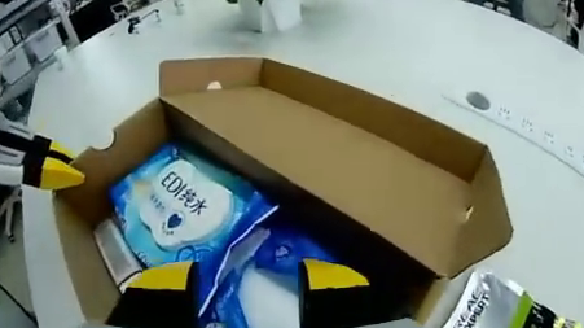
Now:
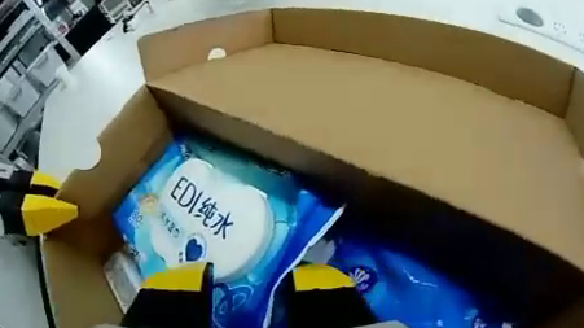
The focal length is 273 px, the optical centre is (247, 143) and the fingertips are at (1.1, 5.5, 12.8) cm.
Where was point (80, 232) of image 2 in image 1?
[81, 196]
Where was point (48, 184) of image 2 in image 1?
[64, 153]
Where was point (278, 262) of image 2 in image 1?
[231, 234]
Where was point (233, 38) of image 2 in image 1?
[230, 77]
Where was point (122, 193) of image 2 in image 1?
[121, 174]
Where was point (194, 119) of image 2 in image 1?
[189, 131]
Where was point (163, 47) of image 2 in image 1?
[178, 72]
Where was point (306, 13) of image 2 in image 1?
[291, 71]
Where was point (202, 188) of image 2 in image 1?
[187, 181]
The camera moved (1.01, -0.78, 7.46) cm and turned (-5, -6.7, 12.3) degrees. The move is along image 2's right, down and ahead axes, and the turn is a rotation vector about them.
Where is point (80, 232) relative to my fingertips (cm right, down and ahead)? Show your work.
In image 1: (81, 196)
Lens distortion: large, but it has little effect on this depth
Corrected for the turn = (81, 196) rotated by (5, 6.7, -12.3) degrees = (135, 198)
Disparity in x = 135 - 80 = 55 px
Pixels from centre = 135 - 247 = -112 px
Depth = (focal length * move right - pixels from centre * move ahead) / disparity = (273 * 1.01 - (-112) * 7.46) / 55 = (275.73 - (-835.52)) / 55 = 1111.25 / 55 = 20.2 cm
Right of the camera: about -14.9 cm
Down from the camera: about 8.0 cm
Offset = (right, down, depth) - fingertips = (-14.9, 8.0, 20.2) - (1.1, 5.5, 12.8) = (-16.0, 2.5, 7.4) cm
Is that point where the fingertips would close? no
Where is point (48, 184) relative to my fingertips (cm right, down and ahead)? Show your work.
In image 1: (64, 153)
Lens distortion: too large to triangulate
Depth by eye: about 18.5 cm
Right of the camera: about -16.8 cm
Down from the camera: about 3.5 cm
Offset = (right, down, depth) - fingertips = (-16.8, 3.5, 18.5) - (1.1, 5.5, 12.8) = (-17.9, -2.0, 5.7) cm
Is that point where the fingertips would close? no
